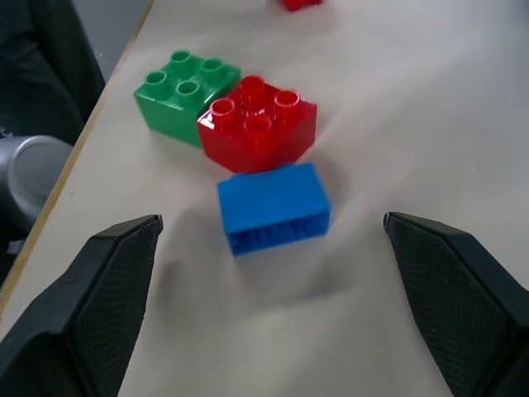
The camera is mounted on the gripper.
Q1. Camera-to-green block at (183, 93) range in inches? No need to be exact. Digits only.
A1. 5

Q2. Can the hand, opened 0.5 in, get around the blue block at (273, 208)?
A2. Nope.

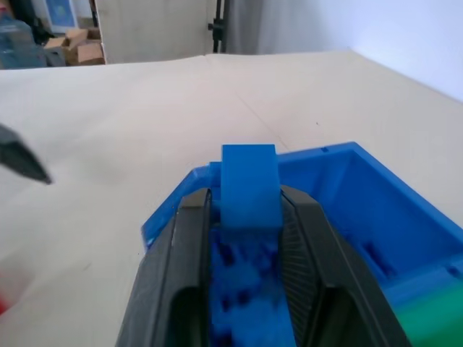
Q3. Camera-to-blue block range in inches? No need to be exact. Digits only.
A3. 4

